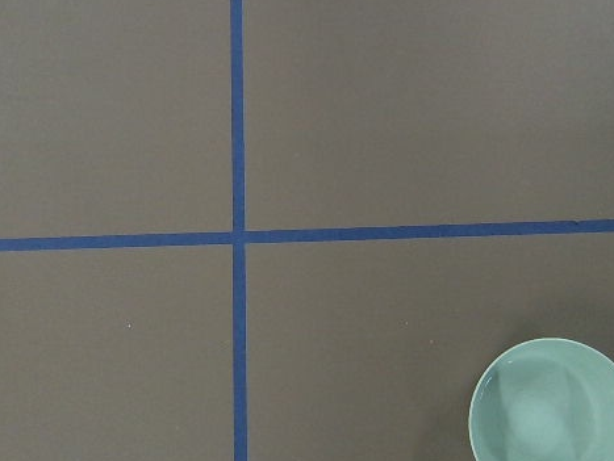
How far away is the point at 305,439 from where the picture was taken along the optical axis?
47.5cm

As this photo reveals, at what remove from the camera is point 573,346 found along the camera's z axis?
1.423 ft

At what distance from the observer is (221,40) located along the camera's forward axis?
0.517 meters

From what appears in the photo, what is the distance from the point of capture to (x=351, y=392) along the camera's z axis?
47.8cm

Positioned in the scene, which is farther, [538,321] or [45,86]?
[45,86]

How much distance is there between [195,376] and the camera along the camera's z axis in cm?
48.3

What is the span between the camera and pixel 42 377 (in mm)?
487

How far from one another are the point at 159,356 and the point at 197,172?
150 millimetres

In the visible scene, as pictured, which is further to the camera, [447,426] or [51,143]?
[51,143]

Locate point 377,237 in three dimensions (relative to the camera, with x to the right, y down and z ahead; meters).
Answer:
(0.057, 0.005, 0.493)

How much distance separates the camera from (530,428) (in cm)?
46.6

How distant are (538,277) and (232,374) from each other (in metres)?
0.254

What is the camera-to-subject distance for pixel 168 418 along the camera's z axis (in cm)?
48.0

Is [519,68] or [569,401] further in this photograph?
[519,68]

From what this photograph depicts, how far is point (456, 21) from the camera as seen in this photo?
1.682 ft

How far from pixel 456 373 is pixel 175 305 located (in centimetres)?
22.7

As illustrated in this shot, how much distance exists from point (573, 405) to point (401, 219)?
7.49 inches

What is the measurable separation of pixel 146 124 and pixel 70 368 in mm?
206

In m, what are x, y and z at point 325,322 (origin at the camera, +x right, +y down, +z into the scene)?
(0.015, 0.073, 0.485)

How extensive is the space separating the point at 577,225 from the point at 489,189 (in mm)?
75

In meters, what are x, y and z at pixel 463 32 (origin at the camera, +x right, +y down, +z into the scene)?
(0.133, -0.169, 0.511)
